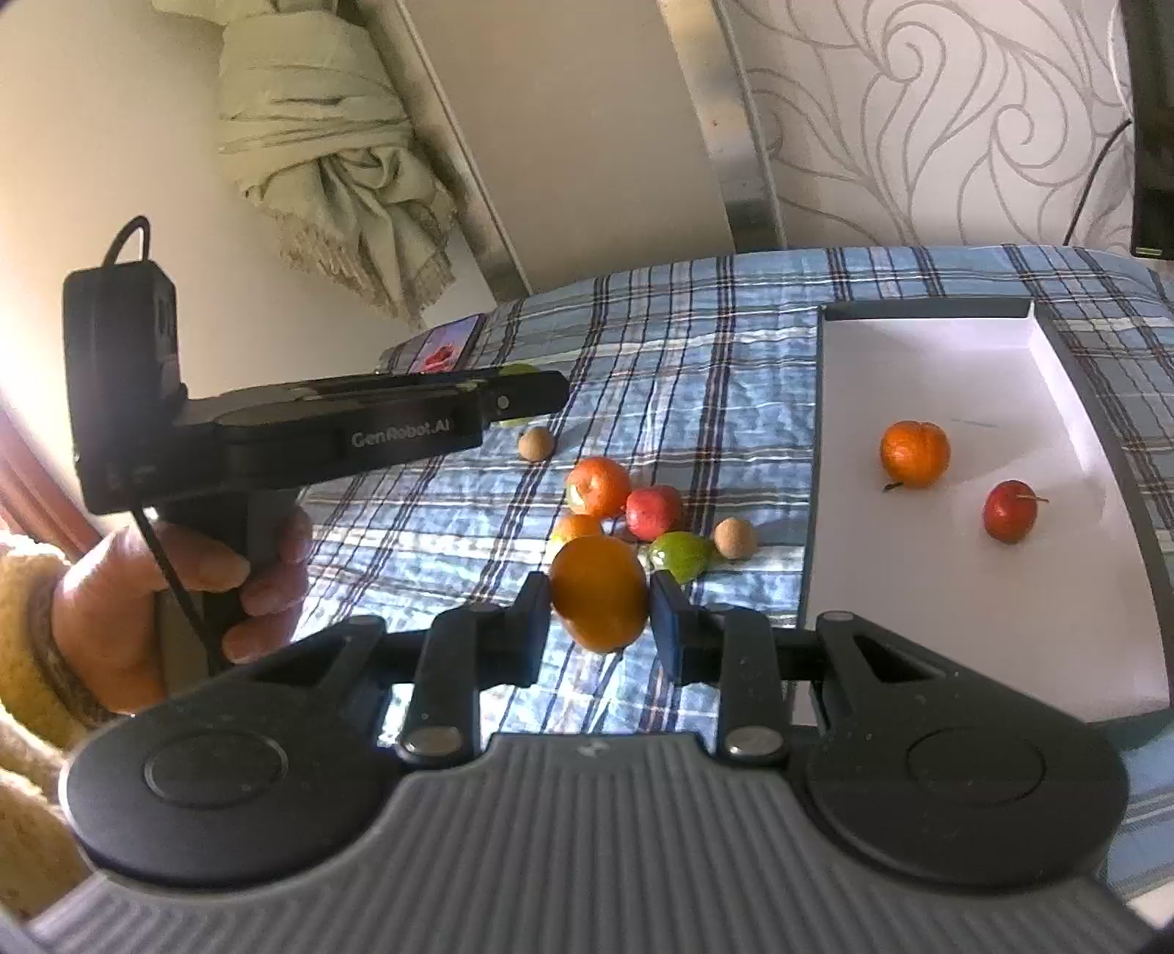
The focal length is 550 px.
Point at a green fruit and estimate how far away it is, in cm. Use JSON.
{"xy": [679, 551], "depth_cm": 27.0}
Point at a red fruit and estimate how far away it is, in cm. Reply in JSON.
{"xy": [654, 508], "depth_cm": 28.9}
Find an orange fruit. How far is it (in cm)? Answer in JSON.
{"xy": [596, 574], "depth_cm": 12.6}
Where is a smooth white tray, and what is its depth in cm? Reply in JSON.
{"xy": [939, 594], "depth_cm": 21.3}
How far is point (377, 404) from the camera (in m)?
0.146
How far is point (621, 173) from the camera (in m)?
0.561
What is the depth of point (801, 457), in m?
0.312
